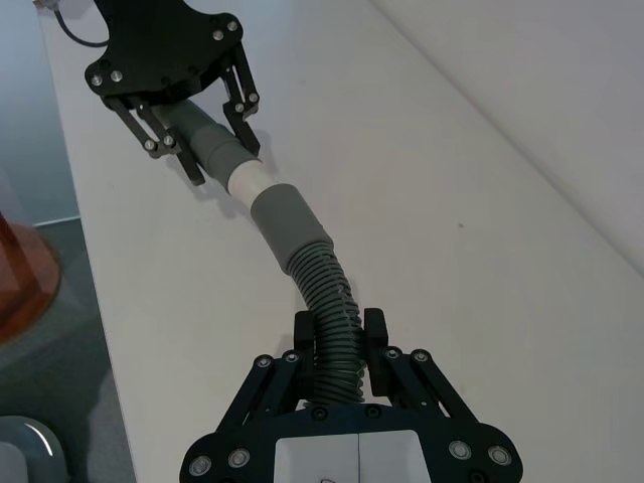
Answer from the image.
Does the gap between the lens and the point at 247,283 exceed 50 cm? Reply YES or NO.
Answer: NO
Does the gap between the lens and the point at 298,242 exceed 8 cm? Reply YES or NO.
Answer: YES
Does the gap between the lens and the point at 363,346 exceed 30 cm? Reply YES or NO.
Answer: NO
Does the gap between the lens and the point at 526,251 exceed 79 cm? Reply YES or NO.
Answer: NO
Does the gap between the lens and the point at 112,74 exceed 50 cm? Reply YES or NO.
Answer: NO
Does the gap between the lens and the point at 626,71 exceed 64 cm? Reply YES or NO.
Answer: NO
